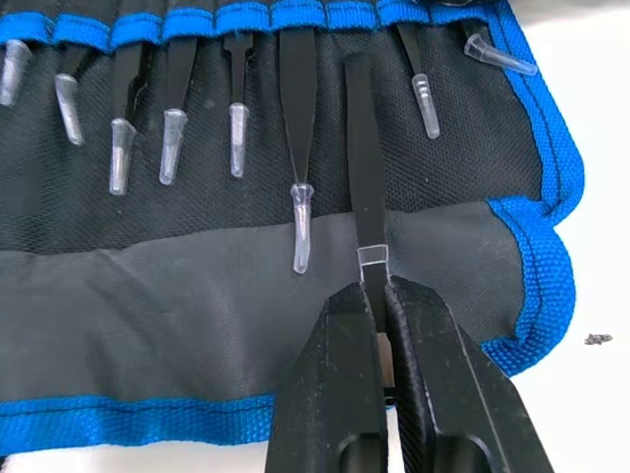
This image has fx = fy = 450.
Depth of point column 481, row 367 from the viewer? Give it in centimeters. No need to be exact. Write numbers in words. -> Six centimetres
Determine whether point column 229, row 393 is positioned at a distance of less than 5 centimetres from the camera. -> No
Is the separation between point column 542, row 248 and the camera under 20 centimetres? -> Yes
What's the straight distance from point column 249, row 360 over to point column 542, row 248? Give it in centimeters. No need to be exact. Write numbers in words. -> Eight centimetres
